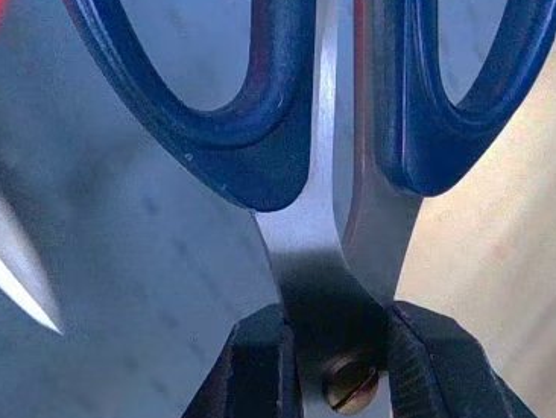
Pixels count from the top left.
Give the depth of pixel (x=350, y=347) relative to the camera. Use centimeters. 9.3 centimeters
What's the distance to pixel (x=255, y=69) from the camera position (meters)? 0.079 meters
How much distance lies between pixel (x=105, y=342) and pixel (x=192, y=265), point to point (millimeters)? 53 millimeters
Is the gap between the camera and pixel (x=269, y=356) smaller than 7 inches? yes
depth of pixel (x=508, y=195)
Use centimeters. 31.5 centimeters
